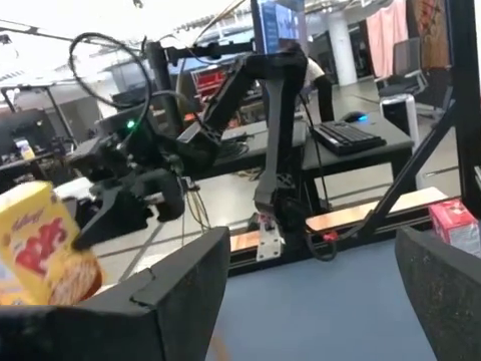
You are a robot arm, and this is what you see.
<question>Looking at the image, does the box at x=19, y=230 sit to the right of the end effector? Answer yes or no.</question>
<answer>No</answer>
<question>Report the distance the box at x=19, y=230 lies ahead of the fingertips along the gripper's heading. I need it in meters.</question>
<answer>Approximately 0.146 m</answer>
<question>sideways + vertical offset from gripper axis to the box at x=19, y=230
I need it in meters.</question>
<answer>0.237 m to the left; 0.075 m down</answer>
